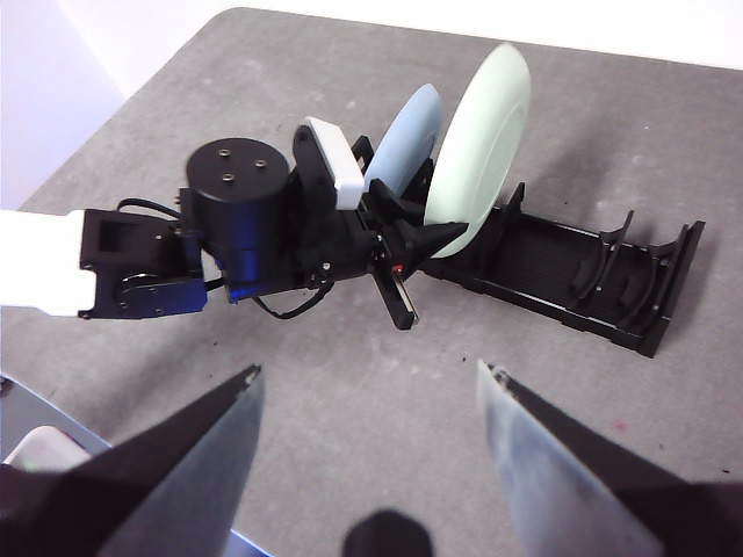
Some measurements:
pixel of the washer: Washer not visible
